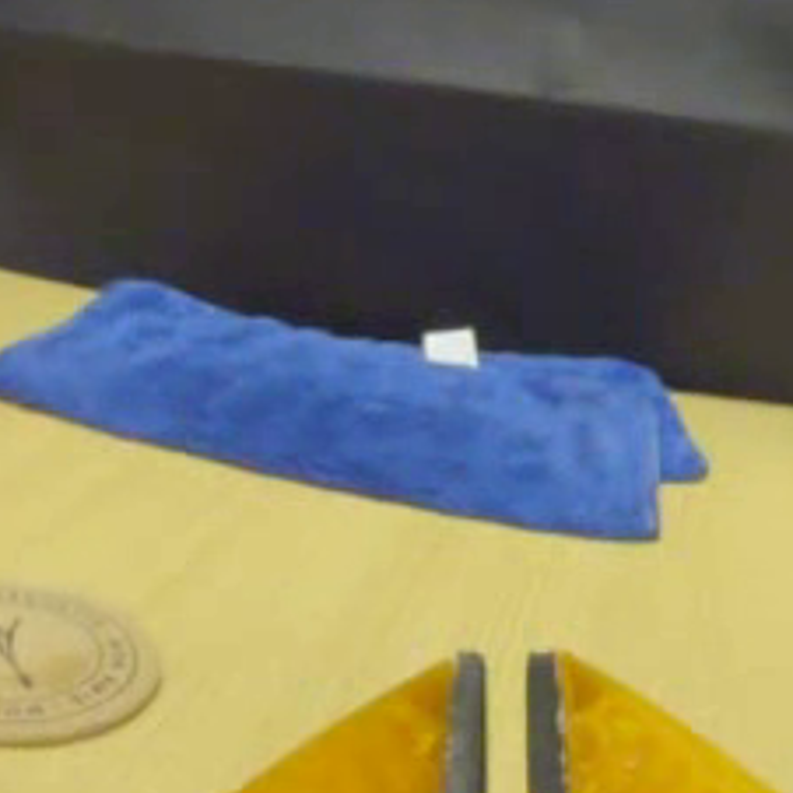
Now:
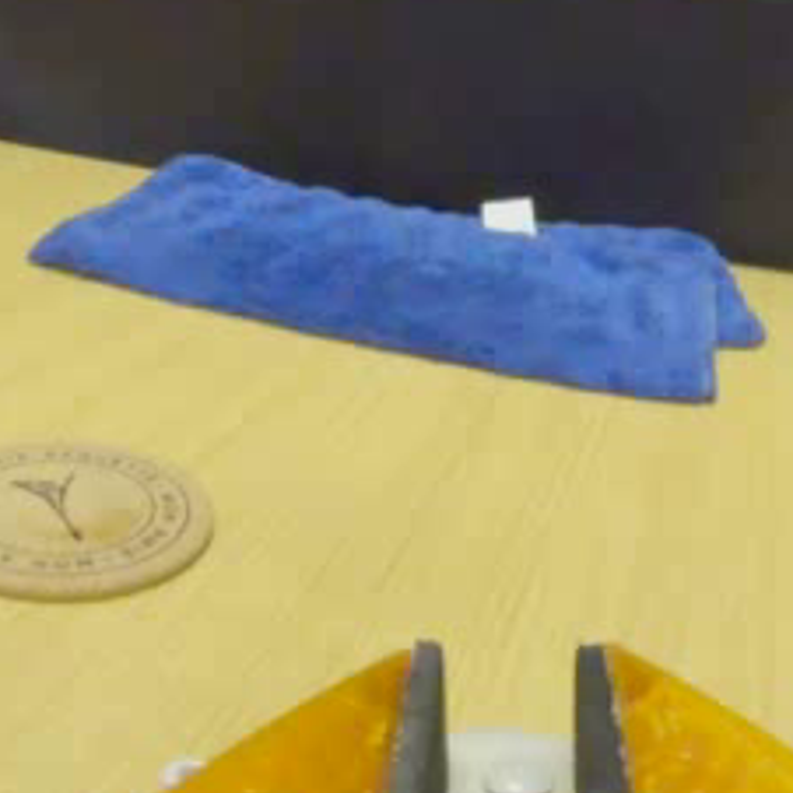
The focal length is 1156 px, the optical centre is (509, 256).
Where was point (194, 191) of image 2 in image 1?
[135, 319]
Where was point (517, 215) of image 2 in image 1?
[459, 347]
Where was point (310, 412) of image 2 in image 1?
[255, 554]
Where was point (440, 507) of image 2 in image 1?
[387, 655]
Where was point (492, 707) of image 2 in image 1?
out of view
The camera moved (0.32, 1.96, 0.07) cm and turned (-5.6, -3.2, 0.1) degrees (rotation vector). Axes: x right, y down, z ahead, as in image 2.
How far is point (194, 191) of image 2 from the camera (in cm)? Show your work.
In image 1: (135, 319)
Lens distortion: too large to triangulate
Estimated depth ≈ 64.4 cm
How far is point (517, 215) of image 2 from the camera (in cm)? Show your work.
In image 1: (459, 347)
Lens distortion: too large to triangulate
Estimated depth ≈ 73.8 cm
